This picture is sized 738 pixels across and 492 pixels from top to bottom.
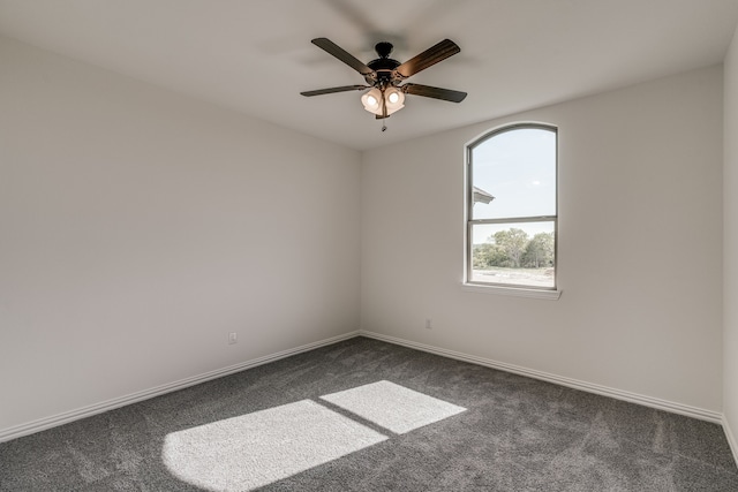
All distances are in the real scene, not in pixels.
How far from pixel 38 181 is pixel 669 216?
4.68 meters

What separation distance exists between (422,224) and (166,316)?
9.38 feet

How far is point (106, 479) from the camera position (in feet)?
6.09

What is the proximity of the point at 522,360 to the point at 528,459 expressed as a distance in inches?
57.9

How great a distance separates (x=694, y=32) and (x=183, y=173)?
392 centimetres

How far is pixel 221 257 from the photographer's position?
3334mm

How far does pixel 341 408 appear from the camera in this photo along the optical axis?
268 centimetres

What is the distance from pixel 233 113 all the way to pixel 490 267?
3158 millimetres

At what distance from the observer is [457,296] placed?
12.7 feet

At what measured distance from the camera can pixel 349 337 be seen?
4637 mm

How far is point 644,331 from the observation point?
275 cm

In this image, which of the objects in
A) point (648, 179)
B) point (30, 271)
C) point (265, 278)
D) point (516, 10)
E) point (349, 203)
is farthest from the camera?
point (349, 203)

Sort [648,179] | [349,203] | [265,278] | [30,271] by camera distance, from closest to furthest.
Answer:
[30,271], [648,179], [265,278], [349,203]

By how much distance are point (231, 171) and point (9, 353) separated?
2120mm

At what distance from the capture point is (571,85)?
284 centimetres

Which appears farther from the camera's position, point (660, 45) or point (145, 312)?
point (145, 312)

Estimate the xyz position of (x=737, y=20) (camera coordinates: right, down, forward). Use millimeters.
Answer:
(2211, -1357, 2025)

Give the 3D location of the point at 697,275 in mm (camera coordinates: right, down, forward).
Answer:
(2474, 226, 2545)

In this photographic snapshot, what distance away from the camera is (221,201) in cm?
333

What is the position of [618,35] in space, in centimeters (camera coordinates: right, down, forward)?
(159, -135, 215)

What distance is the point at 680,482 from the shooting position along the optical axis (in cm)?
185

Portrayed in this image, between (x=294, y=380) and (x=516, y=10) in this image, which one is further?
(x=294, y=380)

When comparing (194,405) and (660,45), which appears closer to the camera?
(660,45)
